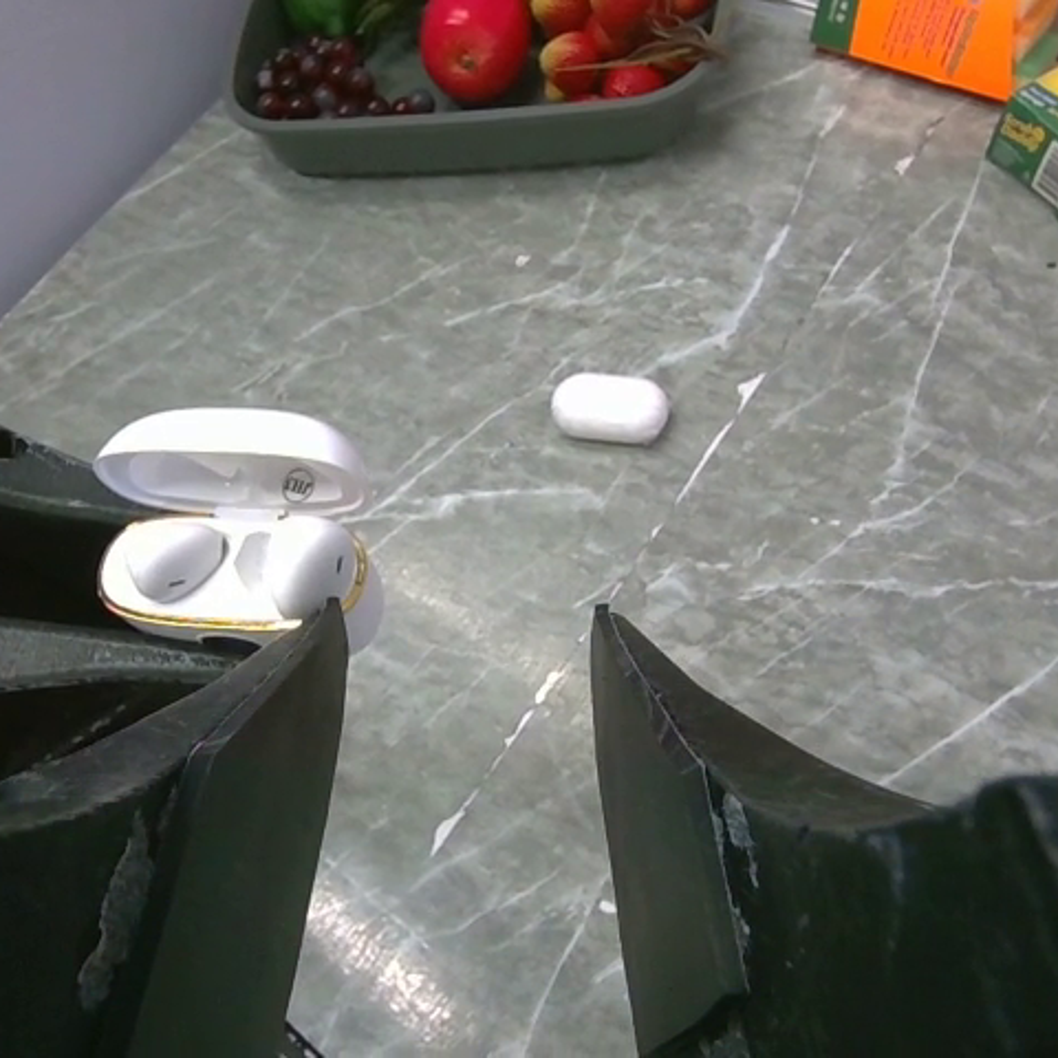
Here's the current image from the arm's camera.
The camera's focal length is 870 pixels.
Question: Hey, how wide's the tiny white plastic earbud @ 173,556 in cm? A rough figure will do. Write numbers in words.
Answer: Two centimetres

